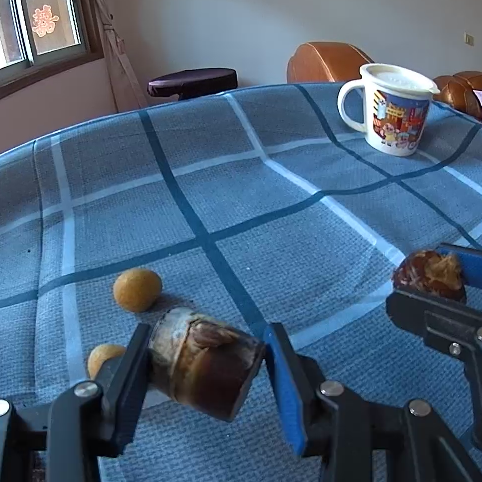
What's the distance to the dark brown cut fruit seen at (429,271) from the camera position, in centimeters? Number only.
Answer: 10.3
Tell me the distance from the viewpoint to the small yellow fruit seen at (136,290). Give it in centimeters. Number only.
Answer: 16.9
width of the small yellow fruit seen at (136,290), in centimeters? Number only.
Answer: 2.6
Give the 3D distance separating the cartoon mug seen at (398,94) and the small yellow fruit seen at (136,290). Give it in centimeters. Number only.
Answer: 32.0
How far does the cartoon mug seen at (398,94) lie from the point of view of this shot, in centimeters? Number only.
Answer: 24.6
